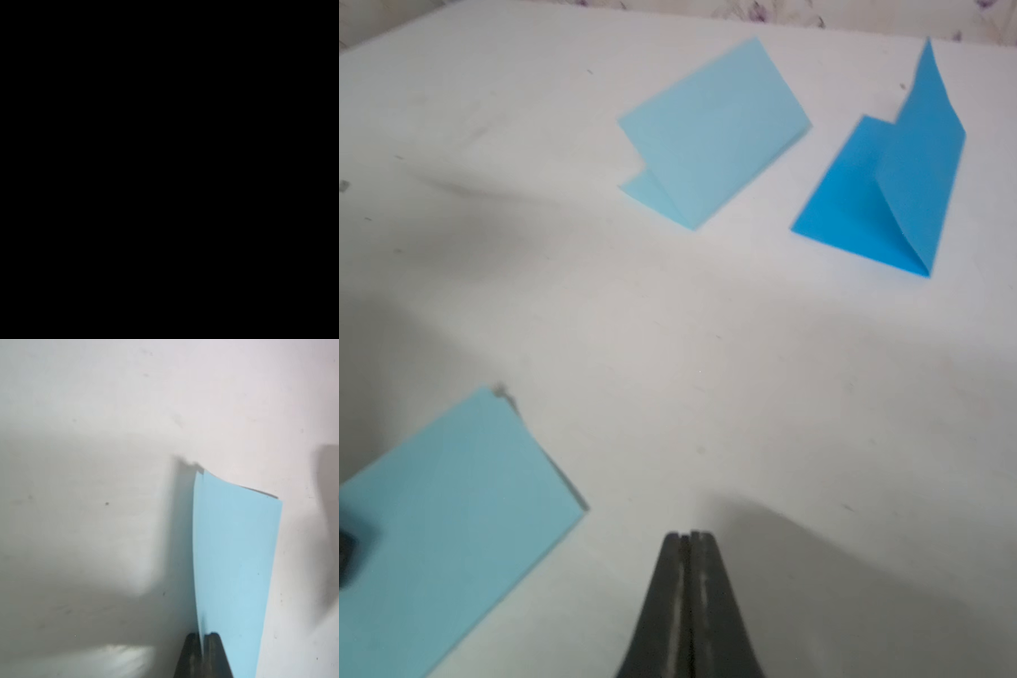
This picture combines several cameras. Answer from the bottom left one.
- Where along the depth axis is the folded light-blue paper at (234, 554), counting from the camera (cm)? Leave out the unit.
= 10.5
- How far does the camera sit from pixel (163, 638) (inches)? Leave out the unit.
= 3.7
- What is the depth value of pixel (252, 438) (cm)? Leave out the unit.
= 10.6
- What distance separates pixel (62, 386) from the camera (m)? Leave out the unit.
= 0.069
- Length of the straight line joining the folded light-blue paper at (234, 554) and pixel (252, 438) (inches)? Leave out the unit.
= 1.9
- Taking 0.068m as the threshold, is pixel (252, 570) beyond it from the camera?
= yes
